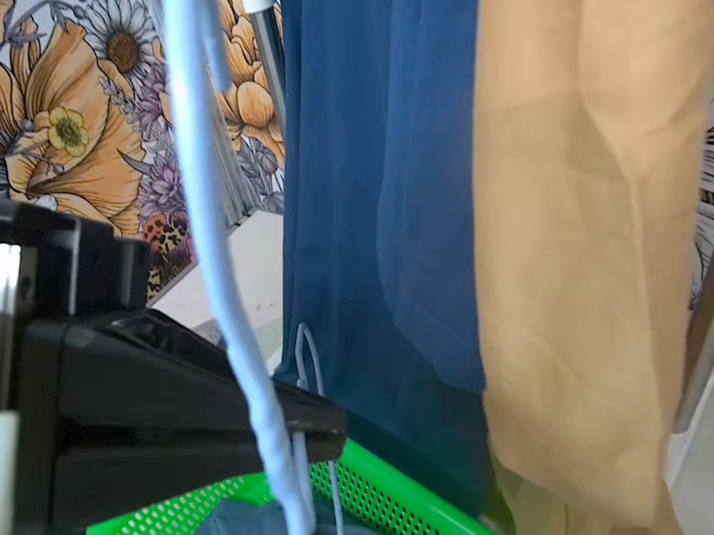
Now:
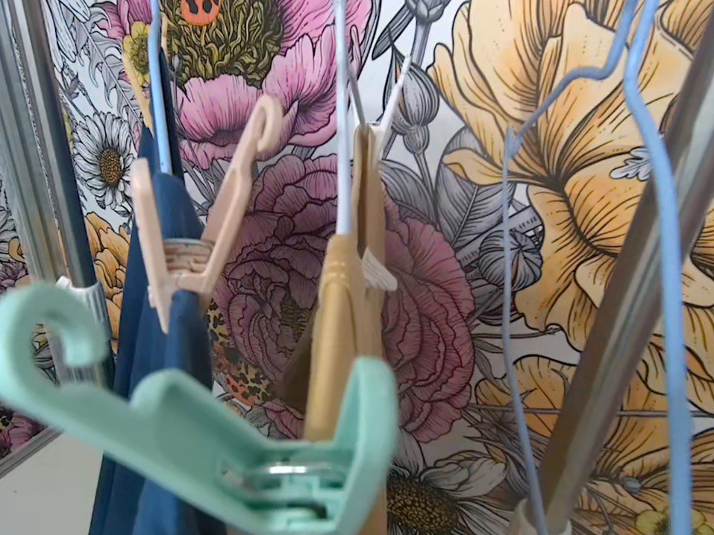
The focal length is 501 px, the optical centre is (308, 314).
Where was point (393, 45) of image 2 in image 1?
out of view
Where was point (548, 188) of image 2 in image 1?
out of view
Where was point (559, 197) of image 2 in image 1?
out of view
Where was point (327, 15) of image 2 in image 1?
out of view
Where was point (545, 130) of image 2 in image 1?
out of view
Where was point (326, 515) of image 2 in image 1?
moved
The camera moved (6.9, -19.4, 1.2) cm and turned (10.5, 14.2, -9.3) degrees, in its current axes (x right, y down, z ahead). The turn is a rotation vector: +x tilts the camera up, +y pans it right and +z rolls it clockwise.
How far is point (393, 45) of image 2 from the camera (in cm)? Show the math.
Same point in image 1: out of view, so can't triangulate
Depth by eye: about 39.9 cm
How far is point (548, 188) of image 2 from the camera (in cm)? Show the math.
Same point in image 1: out of view, so can't triangulate
Depth by eye: about 38.2 cm
